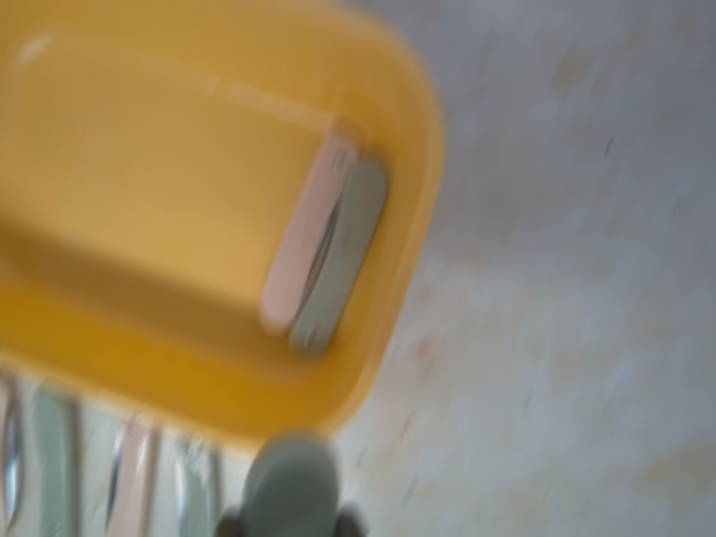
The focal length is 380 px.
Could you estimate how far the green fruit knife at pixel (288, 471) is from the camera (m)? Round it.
The camera is 0.08 metres from the green fruit knife at pixel (288, 471).
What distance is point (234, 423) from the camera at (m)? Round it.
Its depth is about 0.15 metres.
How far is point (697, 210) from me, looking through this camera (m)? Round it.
I'd say 0.22 metres.
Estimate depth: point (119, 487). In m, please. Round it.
It's 0.19 metres away.
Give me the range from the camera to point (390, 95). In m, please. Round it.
0.16 metres.
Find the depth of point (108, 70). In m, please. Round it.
That's 0.19 metres.
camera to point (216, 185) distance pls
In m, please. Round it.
About 0.20 metres from the camera.
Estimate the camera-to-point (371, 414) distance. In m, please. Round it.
Close to 0.21 metres.
